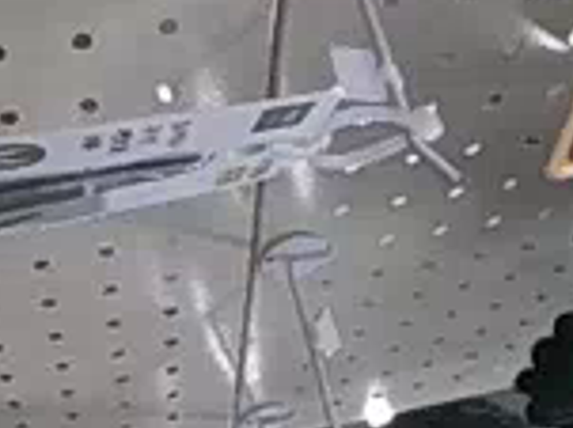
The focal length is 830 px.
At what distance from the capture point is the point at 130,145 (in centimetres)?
18.4

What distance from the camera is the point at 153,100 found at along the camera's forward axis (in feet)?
0.982

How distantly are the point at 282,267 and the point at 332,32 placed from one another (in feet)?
0.453

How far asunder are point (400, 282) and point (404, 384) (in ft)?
0.412

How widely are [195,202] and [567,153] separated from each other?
0.513 feet

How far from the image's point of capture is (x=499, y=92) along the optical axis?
1.170 ft

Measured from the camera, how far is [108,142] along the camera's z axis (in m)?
0.177

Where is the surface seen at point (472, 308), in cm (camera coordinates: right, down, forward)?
(10.7, 5.6, 50.0)

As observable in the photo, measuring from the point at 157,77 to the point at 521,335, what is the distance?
34.6 centimetres

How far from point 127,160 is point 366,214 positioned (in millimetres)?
215

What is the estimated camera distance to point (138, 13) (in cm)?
26.9

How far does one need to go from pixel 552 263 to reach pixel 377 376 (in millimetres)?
127

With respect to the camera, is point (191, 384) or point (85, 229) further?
point (191, 384)

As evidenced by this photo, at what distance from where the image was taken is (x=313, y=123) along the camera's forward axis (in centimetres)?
20.3

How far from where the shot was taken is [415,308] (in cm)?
48.0

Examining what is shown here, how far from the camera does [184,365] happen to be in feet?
1.480

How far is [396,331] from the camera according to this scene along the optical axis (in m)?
0.495

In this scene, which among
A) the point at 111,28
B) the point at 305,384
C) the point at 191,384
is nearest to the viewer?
the point at 111,28

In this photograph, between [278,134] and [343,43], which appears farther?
[343,43]

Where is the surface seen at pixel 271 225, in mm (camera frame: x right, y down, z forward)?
(-8, 5, 379)

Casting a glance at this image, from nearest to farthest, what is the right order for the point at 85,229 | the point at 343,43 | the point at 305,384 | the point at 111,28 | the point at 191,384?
the point at 111,28, the point at 343,43, the point at 85,229, the point at 191,384, the point at 305,384

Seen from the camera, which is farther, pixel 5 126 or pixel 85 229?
pixel 85 229

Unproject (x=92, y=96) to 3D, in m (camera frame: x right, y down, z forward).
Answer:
(-0.069, -0.042, 0.288)
